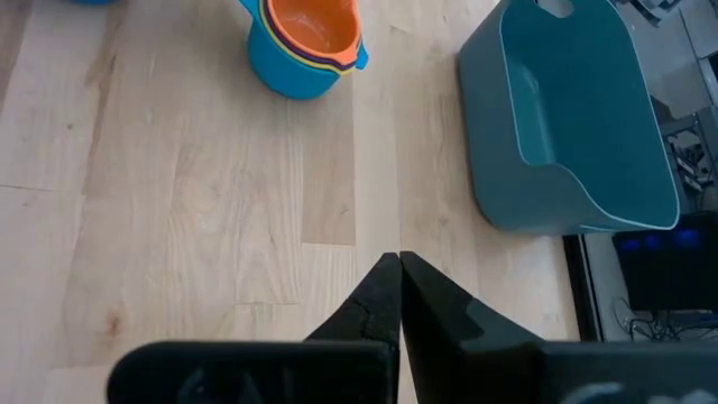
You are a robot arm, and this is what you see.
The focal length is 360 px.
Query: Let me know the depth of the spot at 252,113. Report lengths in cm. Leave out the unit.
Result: 28.7
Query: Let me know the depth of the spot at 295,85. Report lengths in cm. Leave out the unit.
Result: 28.3
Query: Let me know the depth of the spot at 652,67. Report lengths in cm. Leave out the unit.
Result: 314.7
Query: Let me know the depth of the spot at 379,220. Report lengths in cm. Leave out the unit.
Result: 32.3
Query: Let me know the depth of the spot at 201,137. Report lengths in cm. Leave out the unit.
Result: 26.2
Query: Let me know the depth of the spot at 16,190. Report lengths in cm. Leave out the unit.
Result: 20.2
